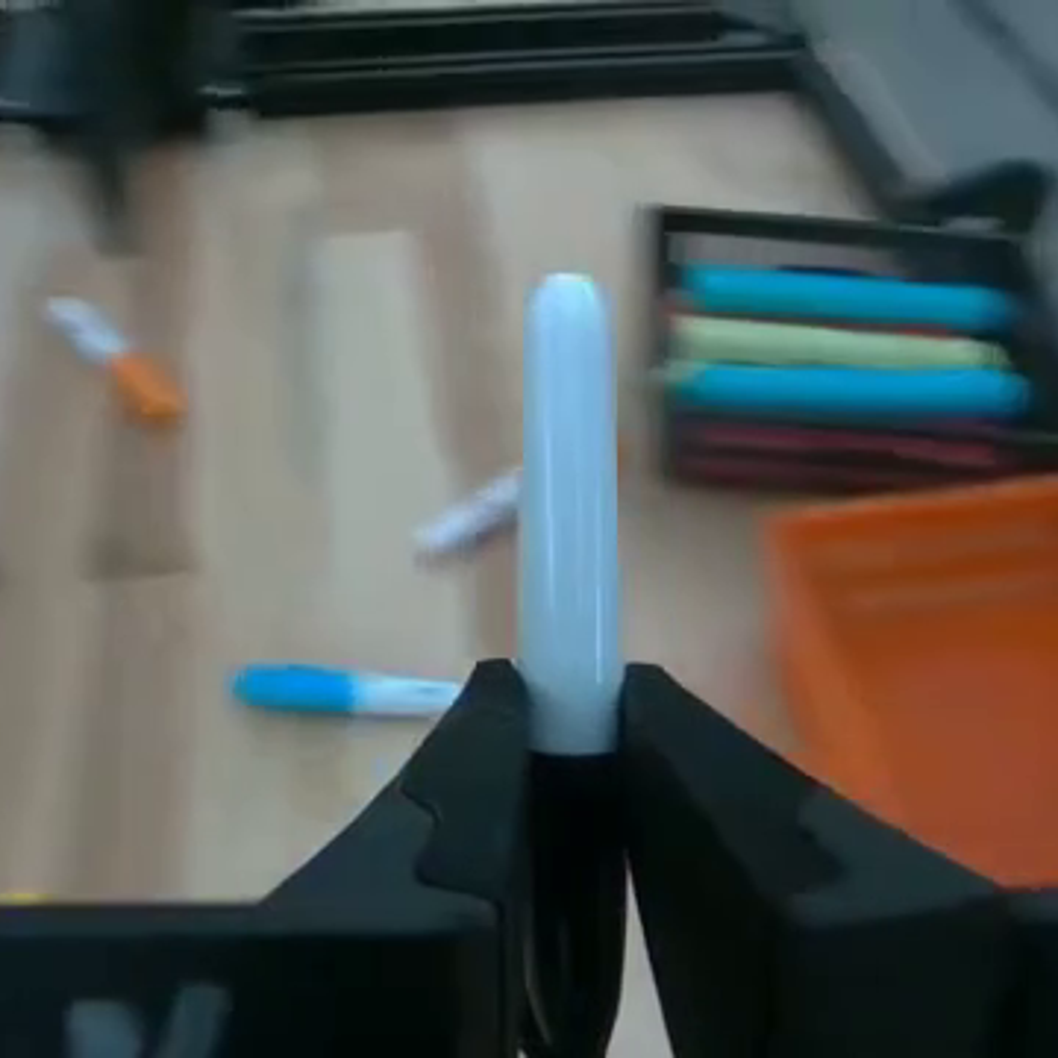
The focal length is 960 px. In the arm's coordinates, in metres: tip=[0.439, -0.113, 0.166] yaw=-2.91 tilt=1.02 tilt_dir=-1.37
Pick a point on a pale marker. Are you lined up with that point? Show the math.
Pale marker: at (562, 504)
Spot straight below the gripper: (570, 696)
Gap right in the image ≈ -0.003 m
Gap up in the image ≈ 0.012 m
Image right, in the arm's axes = (cos(yaw), sin(yaw)) = (cos(-2.91), sin(-2.91)) = (-0.973, -0.230)
Image up, in the arm's axes = (-sin(yaw), cos(yaw)) = (0.230, -0.973)
Move = gap right × image right + gap up × image up = -0.003 × (-0.973, -0.230) + 0.012 × (0.230, -0.973) = (0.006, -0.011) m
Target = tip + move = (0.439, -0.113) + (0.006, -0.011) = (0.445, -0.124) m
Distance to move = √(0.006² + (-0.011)²) = 0.013 m
Lined up (within 0.02 m)? 0.013 < 0.02, so yes
